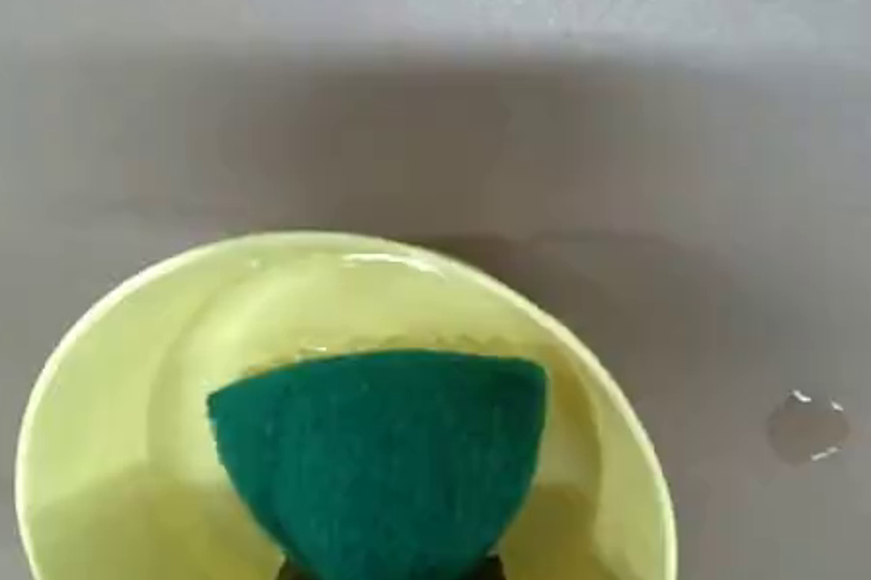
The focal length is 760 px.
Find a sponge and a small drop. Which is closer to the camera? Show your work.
Sponge: pixel (375, 467), depth ≈ 12.9 cm
Small drop: pixel (809, 426), depth ≈ 16.4 cm
Compare the depths: 12.9 < 16.4
Answer: sponge
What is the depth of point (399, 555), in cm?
12.5
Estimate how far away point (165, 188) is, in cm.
16.1
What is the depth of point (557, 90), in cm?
14.6
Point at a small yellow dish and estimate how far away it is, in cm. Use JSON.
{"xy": [104, 526], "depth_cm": 15.4}
